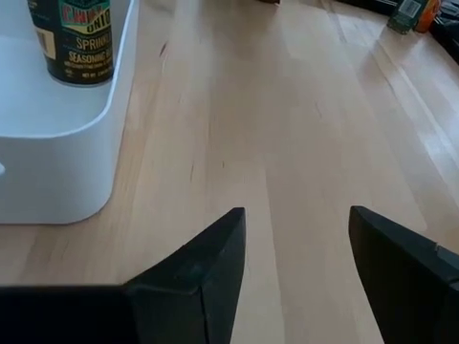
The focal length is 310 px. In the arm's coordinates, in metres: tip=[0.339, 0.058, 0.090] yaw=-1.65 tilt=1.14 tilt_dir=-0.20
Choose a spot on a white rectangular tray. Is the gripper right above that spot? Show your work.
White rectangular tray: at (40, 125)
Spot straight below the gripper: (238, 315)
Offset right in the image ~ -0.151 m
Offset up in the image ~ 0.110 m
Image right, in the arm's axes = (cos(yaw), sin(yaw)) = (cos(-1.65), sin(-1.65)) = (-0.079, -0.997)
Image up, in the arm's axes = (-sin(yaw), cos(yaw)) = (0.997, -0.079)
Move = offset right * image right + offset up * image up = -0.151 * (-0.079, -0.997) + 0.110 * (0.997, -0.079) = (0.122, 0.142) m
Goal = tip + move = (0.339, 0.058) + (0.122, 0.142) = (0.461, 0.200) m
Distance to move = sqrt(0.122**2 + 0.142**2) = 0.187 m
Lined up (within 0.02 m)? 0.187 >= 0.02, so no
